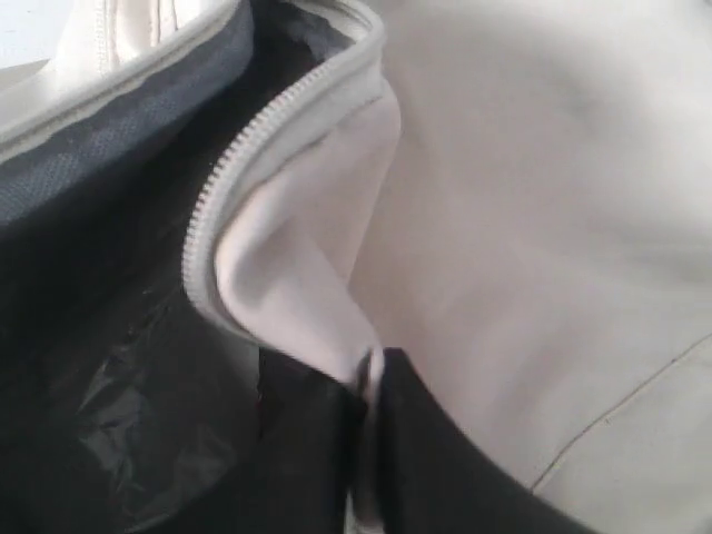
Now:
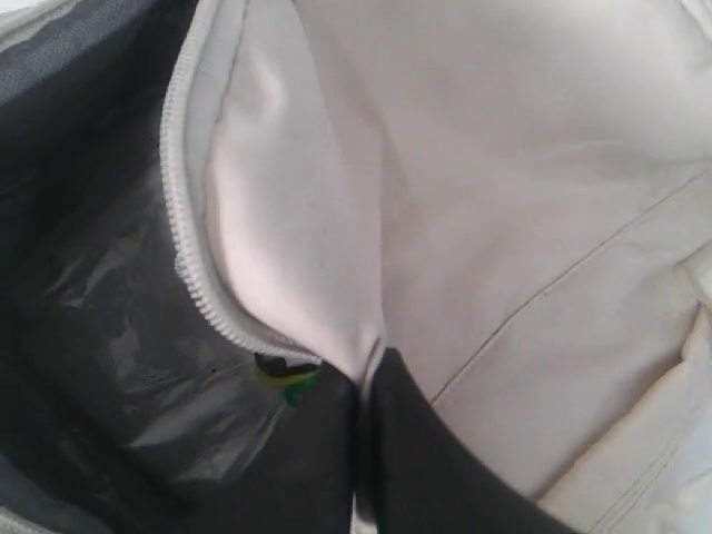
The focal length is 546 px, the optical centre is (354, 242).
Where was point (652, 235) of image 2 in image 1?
out of view
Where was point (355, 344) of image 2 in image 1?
moved
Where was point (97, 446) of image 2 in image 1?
out of view
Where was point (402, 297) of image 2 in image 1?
hidden
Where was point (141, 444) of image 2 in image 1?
out of view
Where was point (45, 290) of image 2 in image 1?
[29, 408]
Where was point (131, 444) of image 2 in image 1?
out of view
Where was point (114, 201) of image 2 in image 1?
[118, 301]
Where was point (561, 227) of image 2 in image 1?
[624, 339]
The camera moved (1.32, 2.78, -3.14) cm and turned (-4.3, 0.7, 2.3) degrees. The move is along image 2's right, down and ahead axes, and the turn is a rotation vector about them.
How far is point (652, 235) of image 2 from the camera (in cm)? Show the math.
In image 1: out of view, so can't triangulate
Estimated depth ≈ 29.8 cm
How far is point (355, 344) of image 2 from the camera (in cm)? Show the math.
In image 1: it moved, so can't triangulate
Estimated depth ≈ 10.9 cm
